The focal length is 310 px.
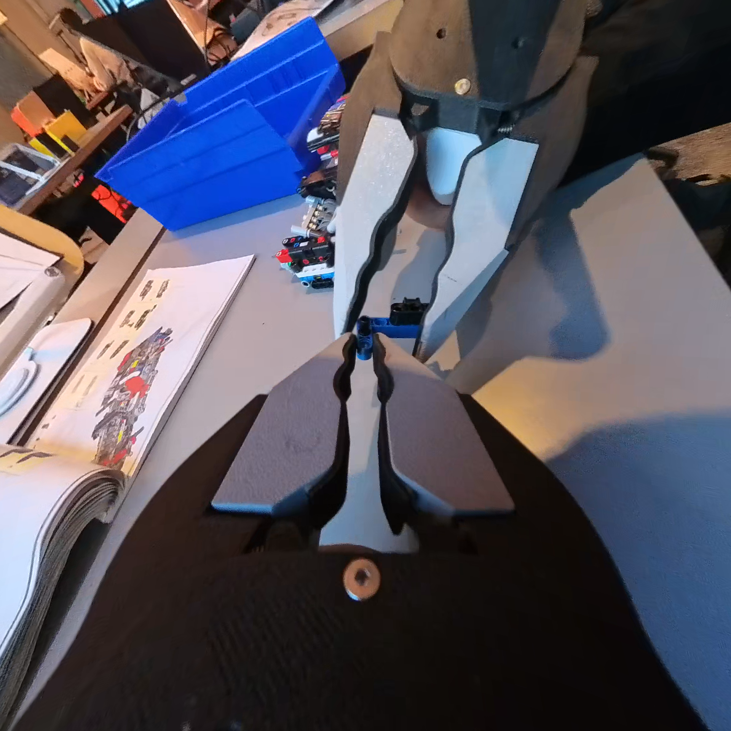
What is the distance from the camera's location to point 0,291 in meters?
0.327

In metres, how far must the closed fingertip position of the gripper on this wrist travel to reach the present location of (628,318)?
0.135

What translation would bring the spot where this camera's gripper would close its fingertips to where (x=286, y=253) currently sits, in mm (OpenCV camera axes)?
(-69, -82, 114)

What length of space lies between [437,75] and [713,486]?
0.629ft

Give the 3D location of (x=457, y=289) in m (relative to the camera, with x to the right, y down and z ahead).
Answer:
(0.039, -0.032, 0.130)

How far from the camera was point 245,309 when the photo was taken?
29.7cm

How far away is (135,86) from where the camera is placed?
3.308 m

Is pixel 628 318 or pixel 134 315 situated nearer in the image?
pixel 628 318

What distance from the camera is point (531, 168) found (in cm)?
12.0

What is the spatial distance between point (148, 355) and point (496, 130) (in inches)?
13.75

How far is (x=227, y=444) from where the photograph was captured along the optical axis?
0.078 m

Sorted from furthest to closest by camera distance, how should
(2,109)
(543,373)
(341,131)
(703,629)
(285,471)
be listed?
(2,109)
(543,373)
(341,131)
(703,629)
(285,471)

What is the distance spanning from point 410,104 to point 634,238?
14.9 cm

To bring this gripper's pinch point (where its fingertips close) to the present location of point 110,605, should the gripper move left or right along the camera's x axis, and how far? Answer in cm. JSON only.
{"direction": "left", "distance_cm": 4.1}

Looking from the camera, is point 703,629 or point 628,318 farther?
point 628,318

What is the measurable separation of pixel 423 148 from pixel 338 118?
0.517 feet

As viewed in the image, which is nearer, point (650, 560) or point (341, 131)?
point (650, 560)

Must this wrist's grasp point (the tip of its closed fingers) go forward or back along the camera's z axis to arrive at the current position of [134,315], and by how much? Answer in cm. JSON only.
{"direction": "forward", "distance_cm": 22.6}

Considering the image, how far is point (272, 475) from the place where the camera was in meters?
0.071

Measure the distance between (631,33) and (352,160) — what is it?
18.1 centimetres

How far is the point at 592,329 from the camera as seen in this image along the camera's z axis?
16.2 cm

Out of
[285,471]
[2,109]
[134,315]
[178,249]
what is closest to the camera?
[285,471]

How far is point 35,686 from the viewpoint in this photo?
0.596 ft

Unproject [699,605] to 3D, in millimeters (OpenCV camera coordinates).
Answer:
(112, 81, 103)

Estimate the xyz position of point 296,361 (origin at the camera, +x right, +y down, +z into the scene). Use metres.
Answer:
(-0.053, -0.003, 0.234)

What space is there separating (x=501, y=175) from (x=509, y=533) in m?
0.128

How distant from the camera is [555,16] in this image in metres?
0.112
